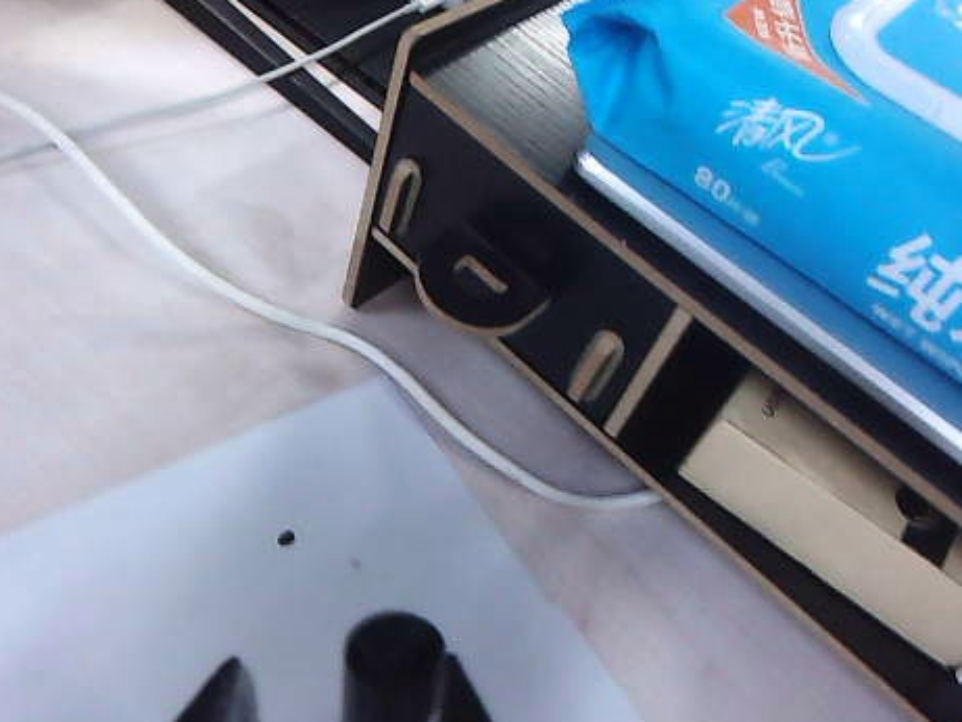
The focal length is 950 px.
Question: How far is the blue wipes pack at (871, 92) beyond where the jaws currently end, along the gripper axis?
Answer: 0.147 meters

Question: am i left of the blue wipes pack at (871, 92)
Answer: Yes

